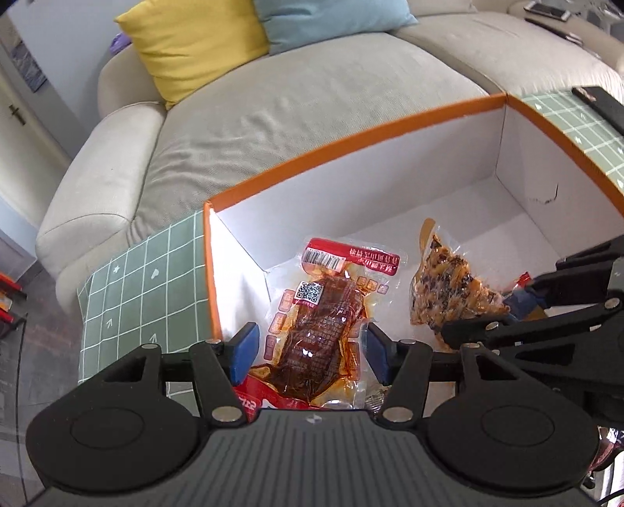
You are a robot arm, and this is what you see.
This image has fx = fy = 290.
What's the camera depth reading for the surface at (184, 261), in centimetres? 34.9
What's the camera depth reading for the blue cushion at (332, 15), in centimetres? 58.1
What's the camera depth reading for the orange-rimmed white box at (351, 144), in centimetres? 20.9
